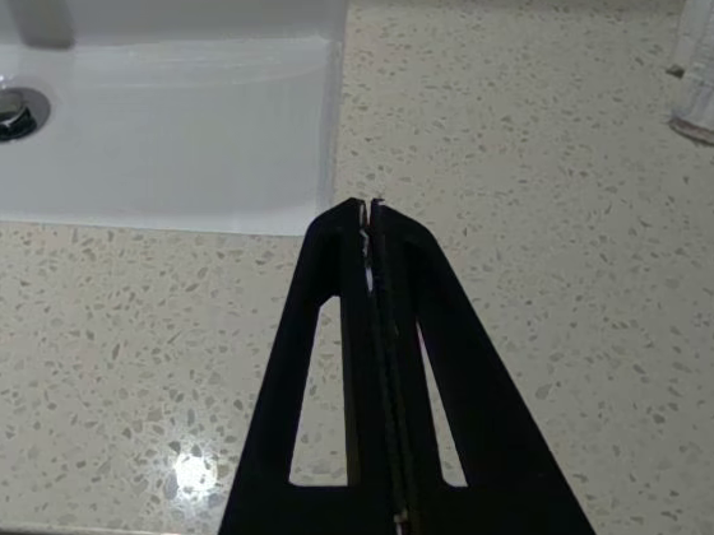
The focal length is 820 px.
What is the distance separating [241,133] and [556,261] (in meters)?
0.284

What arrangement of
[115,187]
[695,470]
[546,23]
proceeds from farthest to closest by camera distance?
1. [115,187]
2. [546,23]
3. [695,470]

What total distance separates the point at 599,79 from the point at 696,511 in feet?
0.605

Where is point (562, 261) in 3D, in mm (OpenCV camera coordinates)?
(70, -2, 285)

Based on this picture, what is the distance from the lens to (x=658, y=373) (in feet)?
0.844

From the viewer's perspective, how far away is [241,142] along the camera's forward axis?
0.511 m

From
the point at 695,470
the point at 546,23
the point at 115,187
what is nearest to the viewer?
the point at 695,470

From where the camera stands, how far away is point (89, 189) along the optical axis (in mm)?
497

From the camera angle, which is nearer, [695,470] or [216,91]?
[695,470]

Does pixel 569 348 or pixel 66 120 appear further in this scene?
pixel 66 120

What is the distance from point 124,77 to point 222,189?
14.3 cm

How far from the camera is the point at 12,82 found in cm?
56.8

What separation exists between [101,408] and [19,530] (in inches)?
1.55

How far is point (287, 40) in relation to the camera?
1.834 ft

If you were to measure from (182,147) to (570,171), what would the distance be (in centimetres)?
28.1

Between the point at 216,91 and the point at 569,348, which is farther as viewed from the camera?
the point at 216,91

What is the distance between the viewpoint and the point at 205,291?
0.264 m

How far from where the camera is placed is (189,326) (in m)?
0.253

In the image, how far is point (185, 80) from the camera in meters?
0.557

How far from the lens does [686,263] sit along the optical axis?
28.4 cm

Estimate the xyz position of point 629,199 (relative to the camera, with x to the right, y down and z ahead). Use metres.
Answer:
(0.098, -0.025, 0.303)

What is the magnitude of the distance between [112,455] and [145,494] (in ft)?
0.052

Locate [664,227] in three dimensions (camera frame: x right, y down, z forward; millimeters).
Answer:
(107, -14, 294)
